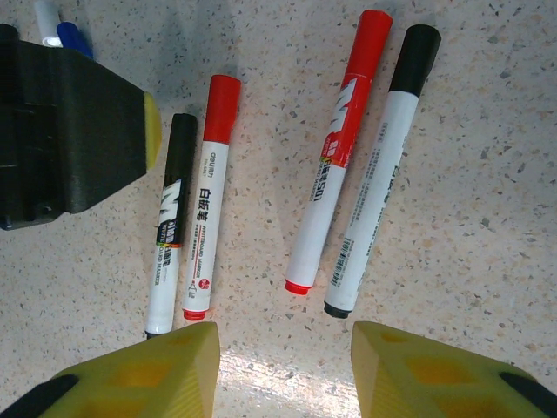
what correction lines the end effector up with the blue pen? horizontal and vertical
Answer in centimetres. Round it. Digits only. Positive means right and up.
-15, 8
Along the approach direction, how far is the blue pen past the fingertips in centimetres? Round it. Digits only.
21
